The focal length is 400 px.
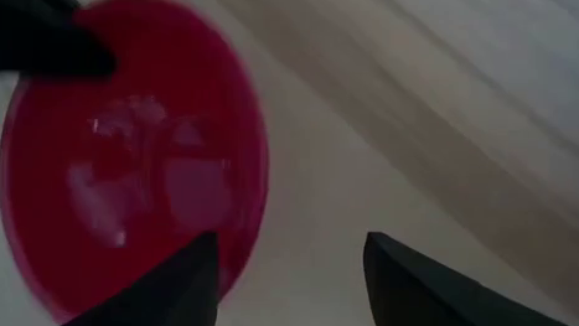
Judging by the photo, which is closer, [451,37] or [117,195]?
[117,195]

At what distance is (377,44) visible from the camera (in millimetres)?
180

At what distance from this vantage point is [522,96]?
0.168m

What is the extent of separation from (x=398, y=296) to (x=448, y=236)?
0.295 feet

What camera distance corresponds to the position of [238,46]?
19.2cm

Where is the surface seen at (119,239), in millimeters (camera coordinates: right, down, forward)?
(-65, 29, 148)

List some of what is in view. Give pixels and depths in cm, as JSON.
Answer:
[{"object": "pink bowl", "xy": [133, 148], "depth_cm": 15.3}]

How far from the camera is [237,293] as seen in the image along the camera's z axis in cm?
17.7

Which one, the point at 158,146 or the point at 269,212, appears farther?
the point at 269,212

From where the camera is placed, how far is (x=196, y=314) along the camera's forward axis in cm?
7.4

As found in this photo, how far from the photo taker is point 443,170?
0.554 ft

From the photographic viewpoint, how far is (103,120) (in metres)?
0.152

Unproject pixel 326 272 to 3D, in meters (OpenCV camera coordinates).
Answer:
(0.015, 0.046, 0.172)

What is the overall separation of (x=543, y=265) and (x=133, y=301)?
15.5 centimetres

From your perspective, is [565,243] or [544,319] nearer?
[544,319]

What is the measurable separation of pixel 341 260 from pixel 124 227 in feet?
0.292

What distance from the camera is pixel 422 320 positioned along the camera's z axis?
0.077m

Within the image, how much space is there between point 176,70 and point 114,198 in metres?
0.055
